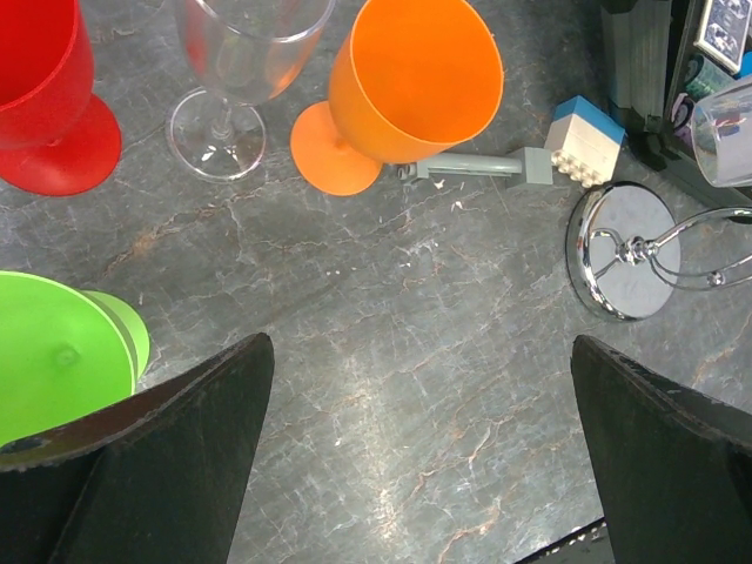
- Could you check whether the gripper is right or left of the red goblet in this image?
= right
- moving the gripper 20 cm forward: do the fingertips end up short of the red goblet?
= No.
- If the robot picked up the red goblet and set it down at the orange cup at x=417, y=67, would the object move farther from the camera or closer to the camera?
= farther
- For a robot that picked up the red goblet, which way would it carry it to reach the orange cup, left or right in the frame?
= right
